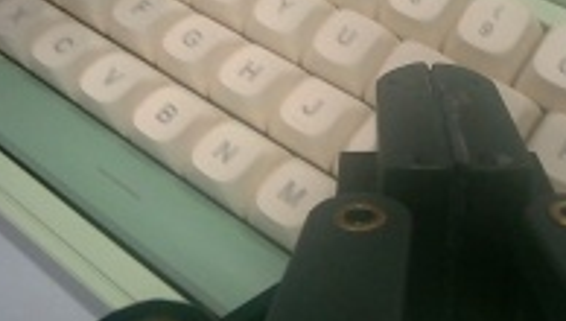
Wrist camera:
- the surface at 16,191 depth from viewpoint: 159 millimeters
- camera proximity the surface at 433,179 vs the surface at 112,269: the surface at 433,179
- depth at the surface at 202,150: 143 millimeters
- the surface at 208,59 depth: 155 millimeters
